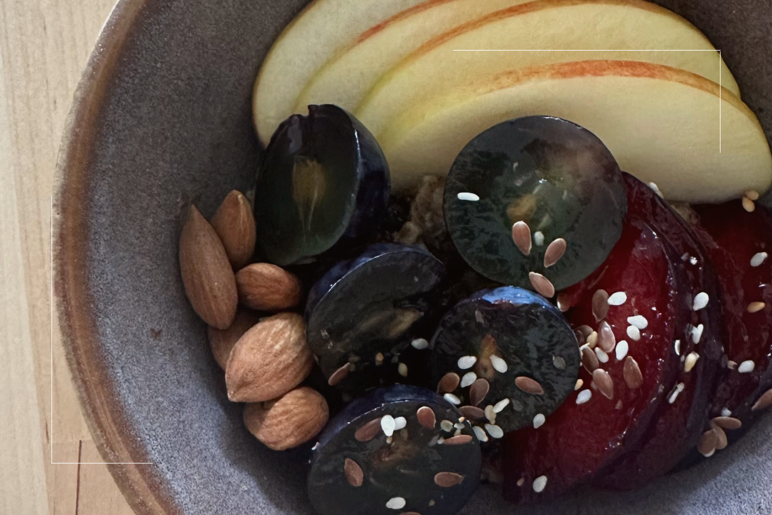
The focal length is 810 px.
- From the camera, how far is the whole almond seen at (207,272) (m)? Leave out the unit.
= 0.129
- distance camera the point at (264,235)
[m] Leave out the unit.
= 0.137
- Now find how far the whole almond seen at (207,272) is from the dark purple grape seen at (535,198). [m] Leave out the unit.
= 0.055
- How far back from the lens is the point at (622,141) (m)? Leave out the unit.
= 0.136
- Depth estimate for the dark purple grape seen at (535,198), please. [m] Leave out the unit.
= 0.132
